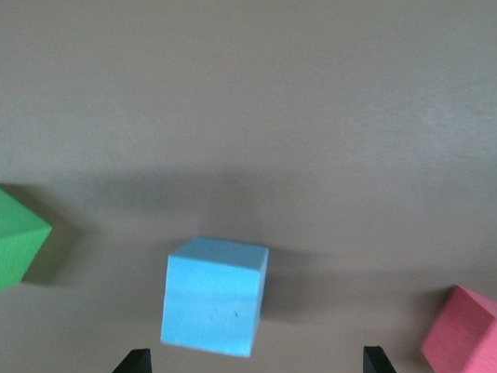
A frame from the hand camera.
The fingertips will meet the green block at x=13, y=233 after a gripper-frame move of 18 centimeters to the left, 4 centimeters up and 10 centimeters forward.
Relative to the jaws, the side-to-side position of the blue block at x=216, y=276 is 3 centimeters to the left.
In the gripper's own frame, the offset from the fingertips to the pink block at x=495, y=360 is 14 centimeters to the right, 3 centimeters down and 5 centimeters forward.
